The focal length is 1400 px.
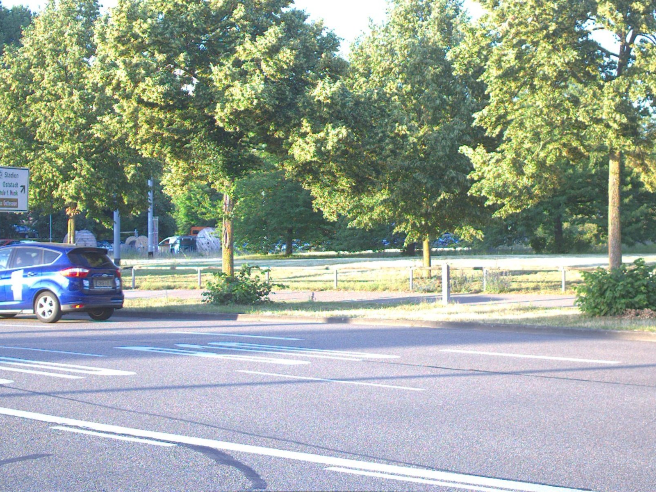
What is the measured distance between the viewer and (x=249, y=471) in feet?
30.8

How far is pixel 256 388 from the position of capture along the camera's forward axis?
1496 cm

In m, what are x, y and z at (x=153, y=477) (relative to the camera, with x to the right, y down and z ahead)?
(-1.14, 1.51, 9.17)

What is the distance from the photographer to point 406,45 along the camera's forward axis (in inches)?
1527

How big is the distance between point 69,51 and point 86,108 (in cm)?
235

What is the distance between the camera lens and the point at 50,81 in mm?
43878

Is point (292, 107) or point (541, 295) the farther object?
point (541, 295)

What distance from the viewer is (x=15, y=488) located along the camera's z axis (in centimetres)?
871

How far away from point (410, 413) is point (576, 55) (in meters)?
13.3

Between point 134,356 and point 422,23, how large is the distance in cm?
2183

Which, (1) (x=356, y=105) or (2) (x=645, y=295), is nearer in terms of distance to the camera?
(2) (x=645, y=295)

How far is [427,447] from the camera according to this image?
10.7 m

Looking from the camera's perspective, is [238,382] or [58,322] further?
[58,322]

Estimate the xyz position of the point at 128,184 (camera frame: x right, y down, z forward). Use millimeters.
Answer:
(-6312, -1917, 44312)

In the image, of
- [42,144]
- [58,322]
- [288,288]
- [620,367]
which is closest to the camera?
[620,367]

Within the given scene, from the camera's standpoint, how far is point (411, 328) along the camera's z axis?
2556 centimetres

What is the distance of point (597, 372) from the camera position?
1736 centimetres

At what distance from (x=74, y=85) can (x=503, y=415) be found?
3196 centimetres

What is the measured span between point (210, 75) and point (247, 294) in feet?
16.8

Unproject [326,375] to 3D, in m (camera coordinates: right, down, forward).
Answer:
(-0.02, 1.52, 16.59)

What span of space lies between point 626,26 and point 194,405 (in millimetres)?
13765

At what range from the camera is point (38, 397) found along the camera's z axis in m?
13.9

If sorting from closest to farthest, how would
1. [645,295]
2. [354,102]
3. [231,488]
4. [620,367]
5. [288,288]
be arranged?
1. [231,488]
2. [620,367]
3. [645,295]
4. [354,102]
5. [288,288]
